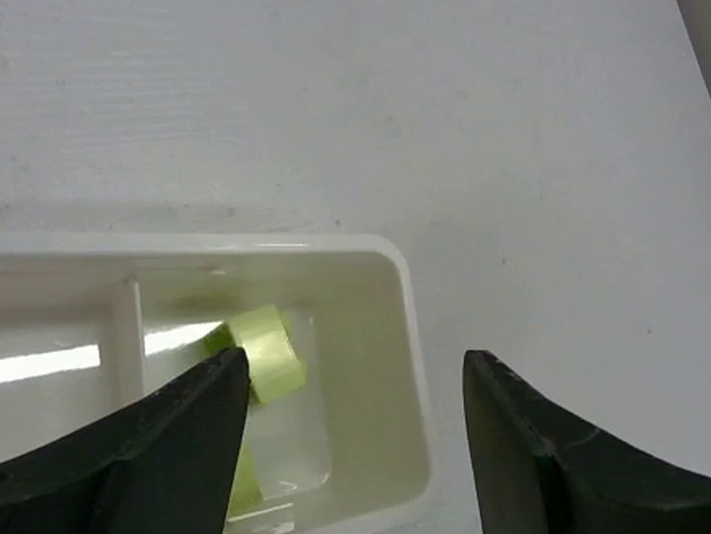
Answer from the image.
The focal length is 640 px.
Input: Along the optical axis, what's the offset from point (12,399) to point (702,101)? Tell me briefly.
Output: 29.0 cm behind.
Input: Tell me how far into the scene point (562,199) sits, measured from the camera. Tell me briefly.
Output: Point (562,199) sits about 38.1 cm away.
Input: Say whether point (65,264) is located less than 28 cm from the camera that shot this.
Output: yes
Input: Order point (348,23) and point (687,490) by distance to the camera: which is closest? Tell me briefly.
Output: The closer one is point (687,490).
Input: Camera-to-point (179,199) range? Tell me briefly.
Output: It's roughly 26.1 cm from the lens.
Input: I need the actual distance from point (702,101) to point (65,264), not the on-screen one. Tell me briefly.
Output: 49.9 cm
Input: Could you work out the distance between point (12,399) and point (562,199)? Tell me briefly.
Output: Just about 30.4 cm.
